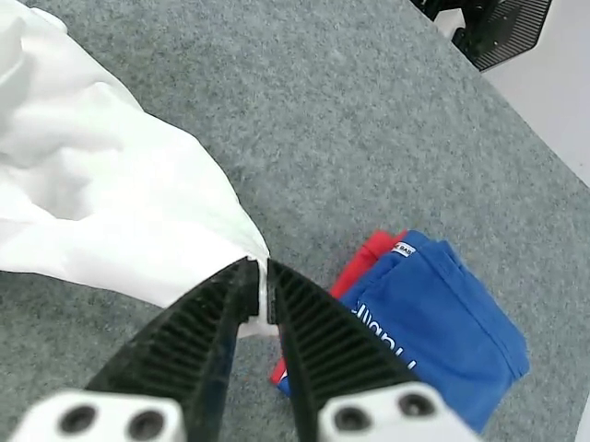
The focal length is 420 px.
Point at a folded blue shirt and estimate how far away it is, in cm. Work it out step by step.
Location: (442, 322)
Edges: (363, 244), (512, 384)
Apparent size = sqrt((512 - 363)^2 + (384 - 244)^2) = 204 px
Physical size ≈ 17.9 cm
Distance = focal length * physical size / apparent size = 420 * 17.9 / 204 = 36.9 cm
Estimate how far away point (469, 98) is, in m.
0.466
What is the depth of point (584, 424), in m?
0.492
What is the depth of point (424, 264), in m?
0.344
